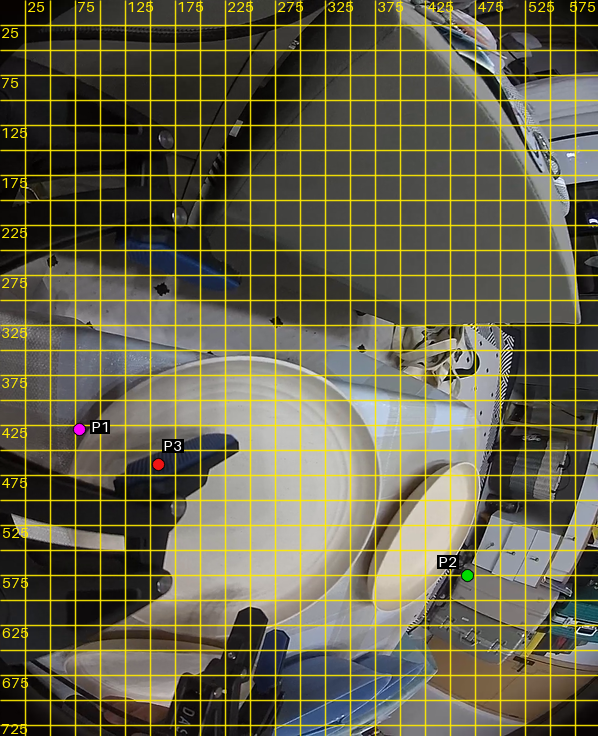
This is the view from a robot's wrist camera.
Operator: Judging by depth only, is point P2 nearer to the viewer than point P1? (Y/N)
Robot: N
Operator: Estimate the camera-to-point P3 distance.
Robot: 3.2 inches
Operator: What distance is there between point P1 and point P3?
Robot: 3.0 inches
